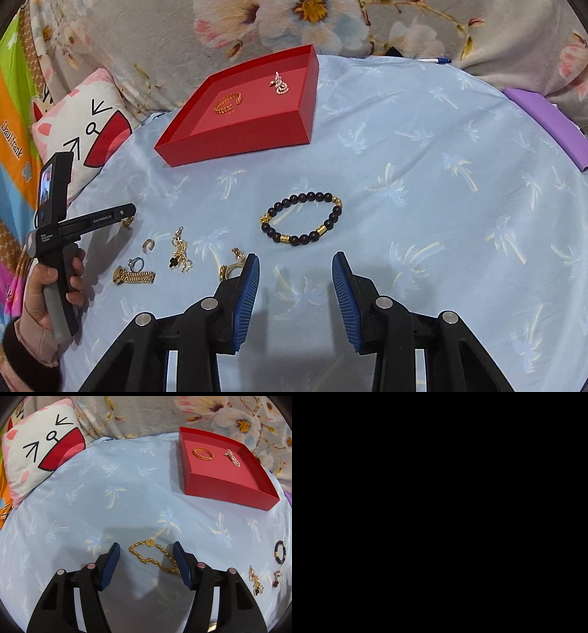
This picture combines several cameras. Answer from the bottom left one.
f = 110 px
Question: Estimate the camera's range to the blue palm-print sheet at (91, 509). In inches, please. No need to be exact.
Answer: 6 in.

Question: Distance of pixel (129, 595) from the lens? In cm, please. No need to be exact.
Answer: 9 cm.

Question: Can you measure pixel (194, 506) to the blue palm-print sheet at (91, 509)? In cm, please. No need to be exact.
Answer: 16 cm.

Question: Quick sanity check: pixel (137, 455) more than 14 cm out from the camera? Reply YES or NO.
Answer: YES.

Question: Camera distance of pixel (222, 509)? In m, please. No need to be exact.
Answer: 0.16 m.

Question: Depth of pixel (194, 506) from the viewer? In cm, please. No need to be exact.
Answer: 16 cm.

